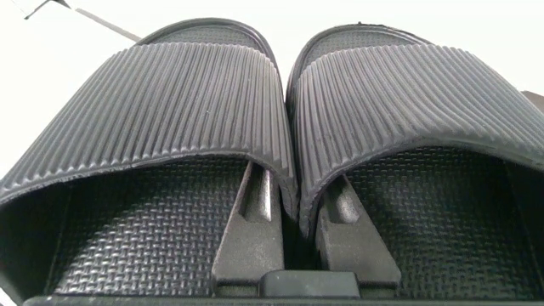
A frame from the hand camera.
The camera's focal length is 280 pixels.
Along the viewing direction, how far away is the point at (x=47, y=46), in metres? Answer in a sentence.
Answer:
The point at (x=47, y=46) is at a depth of 1.54 m.
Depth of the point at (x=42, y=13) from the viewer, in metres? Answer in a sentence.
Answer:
The point at (x=42, y=13) is at a depth of 1.64 m.
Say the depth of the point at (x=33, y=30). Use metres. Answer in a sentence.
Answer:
In this image, the depth of the point at (x=33, y=30) is roughly 1.59 m.
